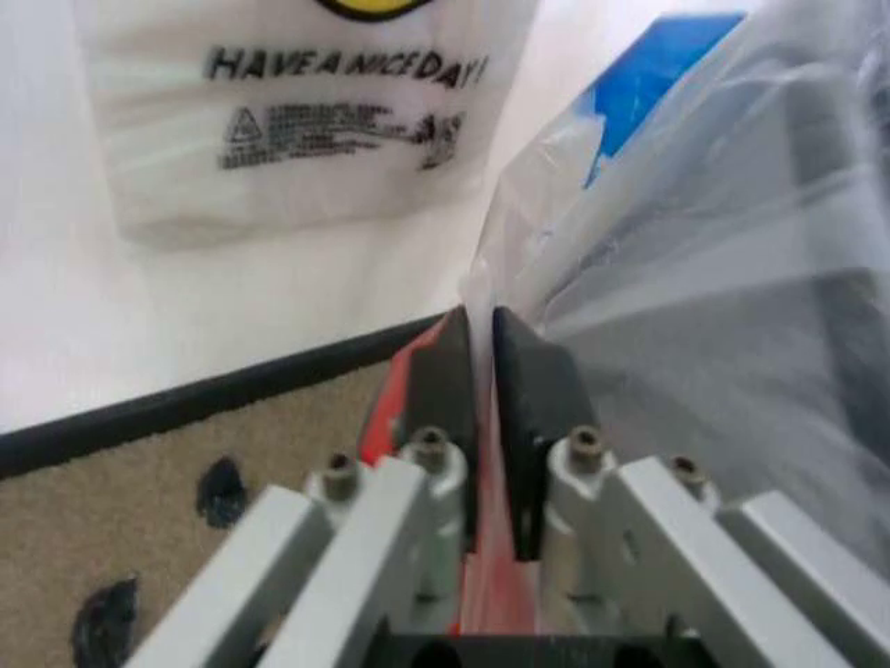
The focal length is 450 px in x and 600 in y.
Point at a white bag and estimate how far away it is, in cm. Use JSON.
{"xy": [252, 114], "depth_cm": 28.7}
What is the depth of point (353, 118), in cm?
33.0
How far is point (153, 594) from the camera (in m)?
0.422
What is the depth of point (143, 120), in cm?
25.6
